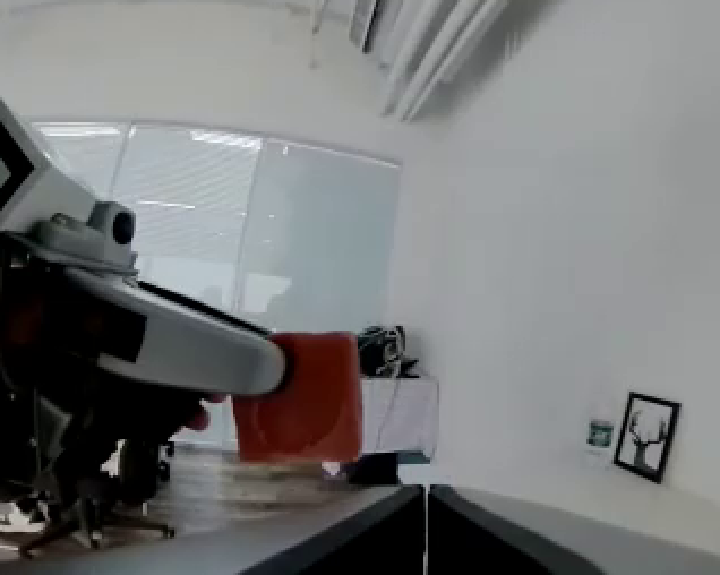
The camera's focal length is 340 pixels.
So how much further back is point (456, 293) than point (236, 392), then? 171 cm
Let me know the depth of point (365, 225). 253 cm
What's the camera depth reading for point (284, 150)? 251 cm
Report the depth value at point (365, 245). 251 cm
Checking: how far is point (356, 157) from my camera right now? 257 cm
